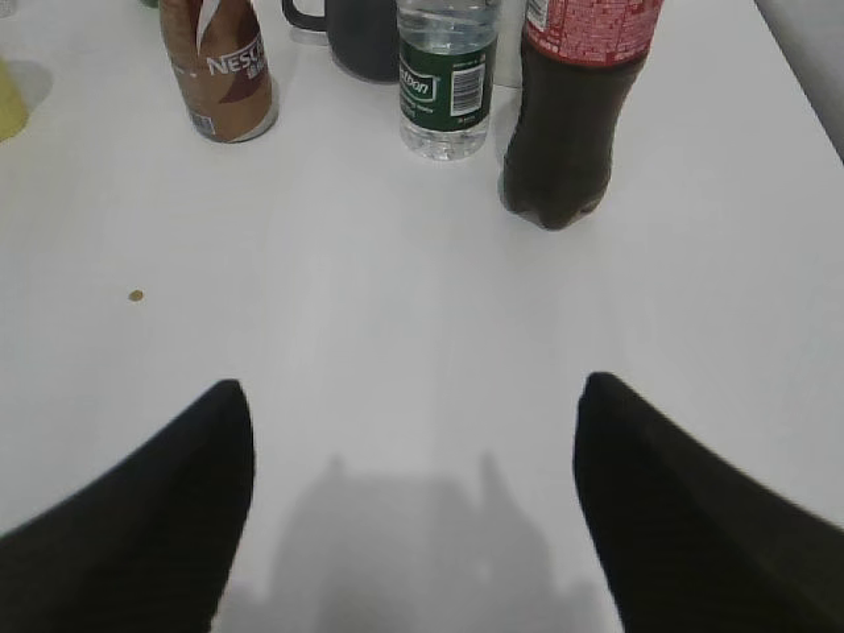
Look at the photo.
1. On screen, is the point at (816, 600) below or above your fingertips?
below
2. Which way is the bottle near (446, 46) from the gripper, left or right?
right
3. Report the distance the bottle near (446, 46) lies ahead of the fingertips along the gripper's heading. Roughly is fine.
26 cm
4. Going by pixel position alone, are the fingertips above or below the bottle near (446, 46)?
below
